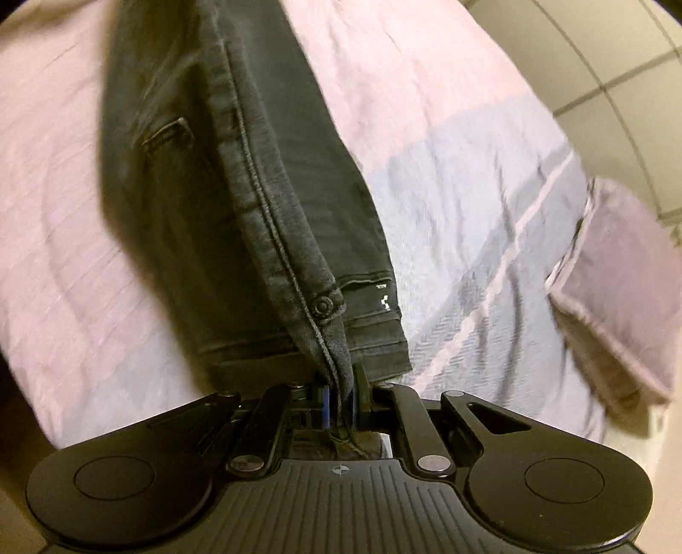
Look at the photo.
Input: I need the actual distance from the surface at (117, 383) to the surface at (471, 198), not the on-screen one. A rough figure will do.
Output: 52 centimeters
Input: Which is the more distant of the surface at (536, 64) and the surface at (388, 175)?
Output: The surface at (536, 64)
Input: Quick one: depth of the surface at (390, 185)? A rough figure will do.
Output: 39 centimeters
Input: Tell me the distance from the viewpoint to the surface at (396, 125). A rough figure will do.
Output: 42 centimeters
Input: Is the camera closer to the surface at (471, 198) than to the surface at (102, 233)? True or false?
Output: False
